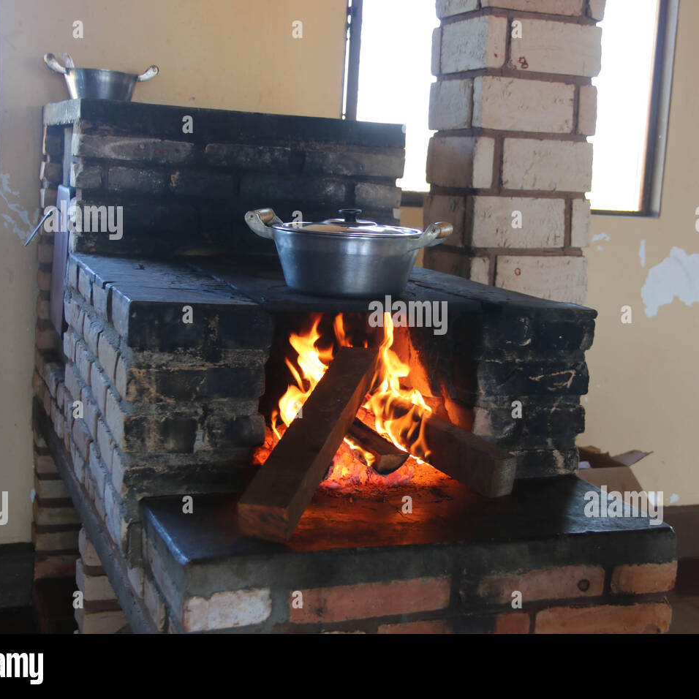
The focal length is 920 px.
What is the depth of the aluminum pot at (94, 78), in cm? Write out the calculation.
Edge pixels: (43, 60), (158, 74)
Actual size ≈ 34.9 cm
Size in the image = √((158 - 43)² + (74 - 60)²) = 116 px
Depth = focal length · actual size / size in the image = 920 · 34.9 / 116 = 276.8 cm
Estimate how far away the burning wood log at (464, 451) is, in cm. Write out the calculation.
Edge pixels: (422, 435), (514, 483)
Actual size ≈ 21.3 cm
Size in the image = √((514 - 422)² + (483 - 435)²) = 104 px
Depth = focal length · actual size / size in the image = 920 · 21.3 / 104 = 188.4 cm
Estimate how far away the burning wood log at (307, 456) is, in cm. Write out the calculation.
Edge pixels: (358, 347), (255, 537)
Actual size ≈ 40.6 cm
Size in the image = √((358 - 255)² + (537 - 347)²) = 216 px
Depth = focal length · actual size / size in the image = 920 · 40.6 / 216 = 172.9 cm
